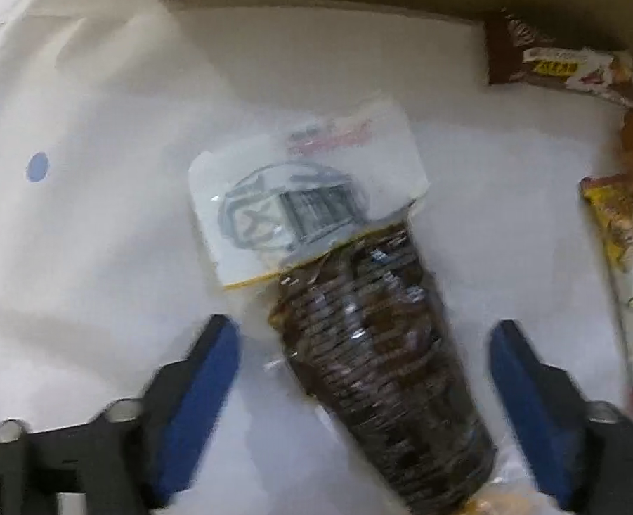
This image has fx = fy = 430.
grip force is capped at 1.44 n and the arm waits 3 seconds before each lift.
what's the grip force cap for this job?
1.44 n

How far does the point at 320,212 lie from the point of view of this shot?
around 0.129 meters

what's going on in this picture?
a gripper with blue pads is open around a clear-wrapped dark brown item lying on a white surface, with other packets at the right edge.

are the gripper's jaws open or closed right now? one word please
open

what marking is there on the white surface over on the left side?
there's a single blue oval spot on it.

